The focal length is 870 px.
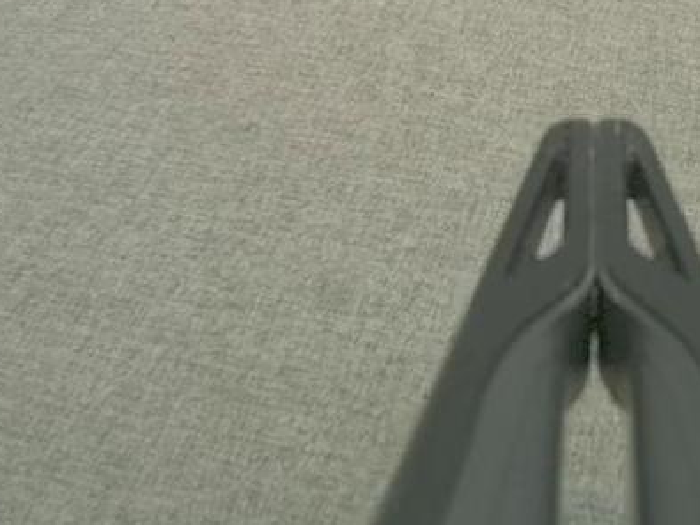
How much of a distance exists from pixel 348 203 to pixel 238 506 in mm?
66

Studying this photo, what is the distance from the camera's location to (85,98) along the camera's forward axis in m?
0.233

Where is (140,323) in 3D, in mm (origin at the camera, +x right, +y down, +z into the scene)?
(-40, 11, 192)

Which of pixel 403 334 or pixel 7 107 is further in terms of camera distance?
pixel 7 107

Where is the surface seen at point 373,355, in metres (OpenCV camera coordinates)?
(0.005, 0.018, 0.179)

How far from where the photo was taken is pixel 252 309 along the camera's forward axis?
0.189m

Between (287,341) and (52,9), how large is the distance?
0.134 m

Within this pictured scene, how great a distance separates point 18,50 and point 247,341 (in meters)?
0.117

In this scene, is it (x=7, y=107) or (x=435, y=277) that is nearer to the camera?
(x=435, y=277)

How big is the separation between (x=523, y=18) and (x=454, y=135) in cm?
4.8

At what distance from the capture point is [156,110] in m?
0.226

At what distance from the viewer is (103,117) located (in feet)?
0.747

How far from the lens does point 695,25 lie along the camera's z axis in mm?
220

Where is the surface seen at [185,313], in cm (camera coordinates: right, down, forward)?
(-3.2, 0.9, 19.1)

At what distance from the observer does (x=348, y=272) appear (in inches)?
7.50

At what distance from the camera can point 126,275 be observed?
0.651 ft

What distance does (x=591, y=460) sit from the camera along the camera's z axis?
16.0cm

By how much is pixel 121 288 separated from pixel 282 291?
1.31 inches

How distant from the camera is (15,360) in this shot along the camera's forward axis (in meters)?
0.192

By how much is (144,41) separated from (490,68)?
0.306 feet
